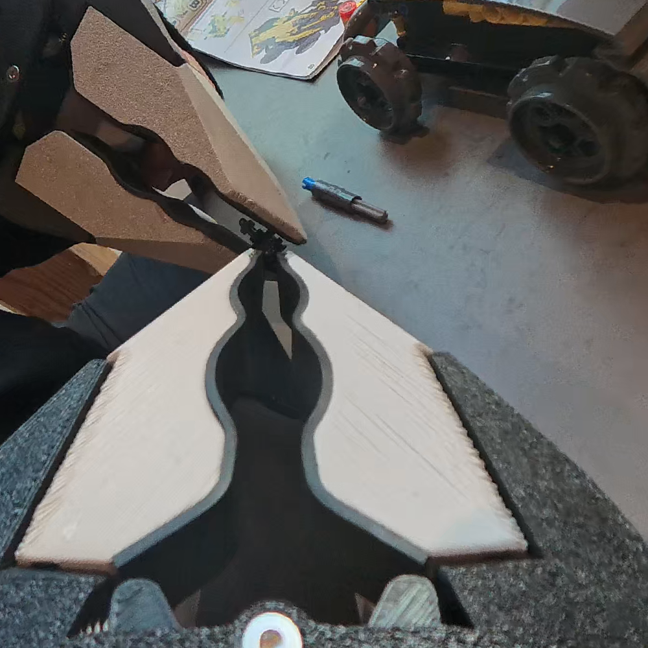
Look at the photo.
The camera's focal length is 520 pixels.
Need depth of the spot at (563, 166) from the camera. Depth: 6.1 inches.
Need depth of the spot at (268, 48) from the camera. Depth: 12.1 inches.
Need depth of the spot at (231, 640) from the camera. Depth: 2.1 inches.
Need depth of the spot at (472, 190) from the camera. Depth: 7.1 inches.
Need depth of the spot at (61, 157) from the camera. Depth: 6.5 inches.
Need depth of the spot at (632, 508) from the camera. Depth: 4.6 inches.
